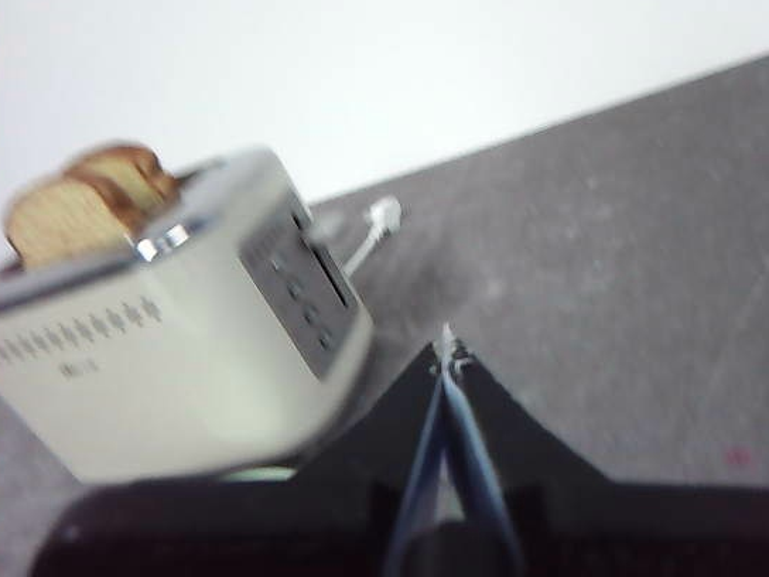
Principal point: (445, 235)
**Question:** State the position of the toaster relative to the fingertips of the gripper as x, y, z values in metres, with the camera axes being x right, y up, z backward.
**Answer:** (-0.144, -0.040, -0.246)

**Question:** In the camera frame (x right, y up, z backward), what are the coordinates of the bread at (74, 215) if the origin is placed at the point where the gripper's fingertips meet? Use metres.
**Answer:** (-0.241, 0.039, -0.283)

